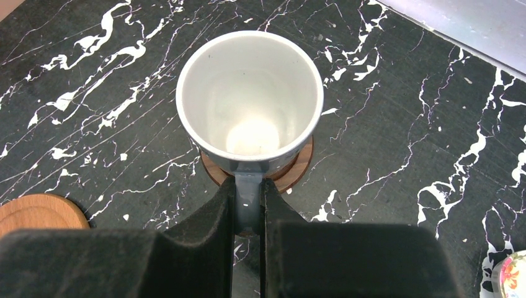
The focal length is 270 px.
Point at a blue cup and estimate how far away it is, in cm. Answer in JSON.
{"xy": [249, 99], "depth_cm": 16.1}
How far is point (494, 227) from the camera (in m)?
0.19
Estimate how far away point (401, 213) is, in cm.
19.9
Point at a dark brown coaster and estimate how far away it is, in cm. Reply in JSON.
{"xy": [291, 177], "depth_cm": 20.2}
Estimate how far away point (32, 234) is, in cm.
3.3
